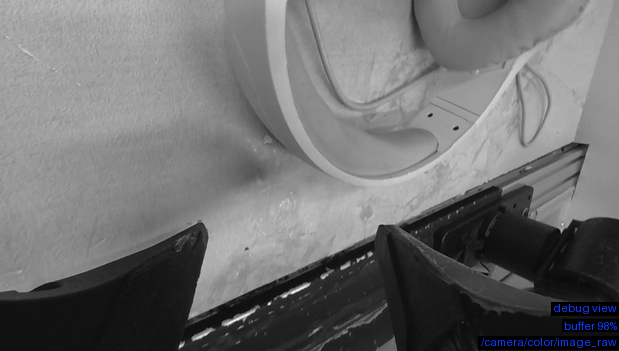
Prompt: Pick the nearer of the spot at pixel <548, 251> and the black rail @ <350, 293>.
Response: black rail @ <350, 293>

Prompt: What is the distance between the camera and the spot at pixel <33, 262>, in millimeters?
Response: 132

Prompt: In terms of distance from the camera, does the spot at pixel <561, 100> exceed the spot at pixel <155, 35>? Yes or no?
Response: yes

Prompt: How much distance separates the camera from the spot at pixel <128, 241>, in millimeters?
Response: 152

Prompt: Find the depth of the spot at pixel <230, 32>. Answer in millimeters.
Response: 146

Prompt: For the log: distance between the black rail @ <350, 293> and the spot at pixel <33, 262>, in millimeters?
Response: 205

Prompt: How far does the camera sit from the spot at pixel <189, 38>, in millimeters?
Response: 142

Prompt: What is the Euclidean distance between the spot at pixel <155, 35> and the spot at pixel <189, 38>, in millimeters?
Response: 15

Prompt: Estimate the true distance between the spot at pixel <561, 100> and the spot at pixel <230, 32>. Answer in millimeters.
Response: 461

